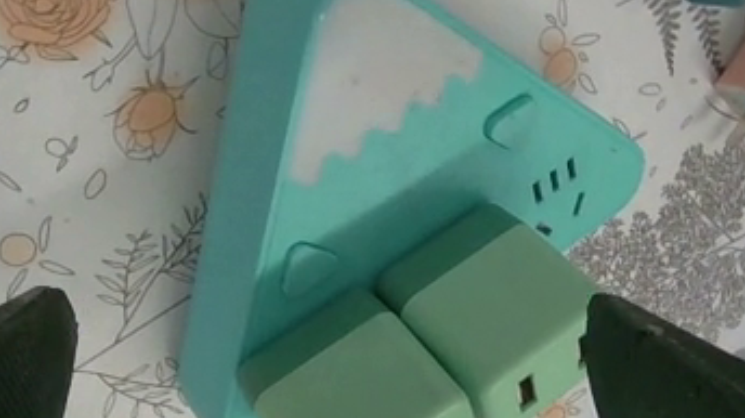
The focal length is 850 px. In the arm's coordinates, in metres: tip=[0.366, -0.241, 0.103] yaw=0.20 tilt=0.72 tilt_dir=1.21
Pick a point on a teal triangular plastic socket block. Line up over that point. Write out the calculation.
Teal triangular plastic socket block: pixel (306, 230)
Where the gripper would land: (207, 206)
Offset right in the image: about 0.019 m
Offset up in the image: about -0.003 m
Image right, in the arm's axes = (cos(yaw), sin(yaw)) = (cos(0.20), sin(0.20)) = (0.980, 0.199)
Image up, in the arm's axes = (-sin(yaw), cos(yaw)) = (-0.199, 0.980)
Move = offset right * image right + offset up * image up = 0.019 * (0.980, 0.199) + (-0.003) * (-0.199, 0.980) = (0.019, 0.001) m
Goal = tip + move = (0.366, -0.241) + (0.019, 0.001) = (0.385, -0.240) m
Length of the move = sqrt(0.019^2 + 0.001^2) = 0.019 m
Lined up before the move (within 0.02 m)? 0.019 < 0.02, so yes
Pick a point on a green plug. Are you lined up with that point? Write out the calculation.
Green plug: pixel (488, 295)
Where the gripper would land: (207, 206)
Offset right in the image: about 0.057 m
Offset up in the image: about -0.018 m
Image right, in the arm's axes = (cos(yaw), sin(yaw)) = (cos(0.20), sin(0.20)) = (0.980, 0.199)
Image up, in the arm's axes = (-sin(yaw), cos(yaw)) = (-0.199, 0.980)
Move = offset right * image right + offset up * image up = 0.057 * (0.980, 0.199) + (-0.018) * (-0.199, 0.980) = (0.059, -0.006) m
Goal = tip + move = (0.366, -0.241) + (0.059, -0.006) = (0.425, -0.247) m
Length of the move = sqrt(0.059^2 + (-0.006)^2) = 0.059 m
Lined up (within 0.02 m)? 0.059 >= 0.02, so no
